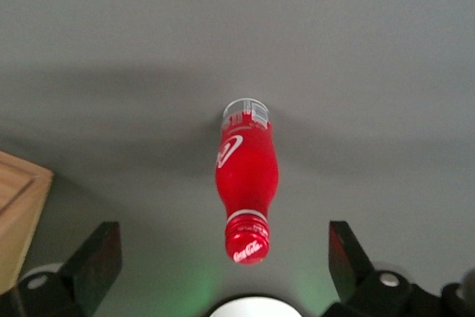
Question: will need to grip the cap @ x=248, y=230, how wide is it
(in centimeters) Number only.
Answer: 2.4

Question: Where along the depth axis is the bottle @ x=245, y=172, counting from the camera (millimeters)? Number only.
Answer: 246

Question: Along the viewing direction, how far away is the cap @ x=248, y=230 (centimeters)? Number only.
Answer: 20.2

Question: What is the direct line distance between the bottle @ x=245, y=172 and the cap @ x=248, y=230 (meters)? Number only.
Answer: 0.051

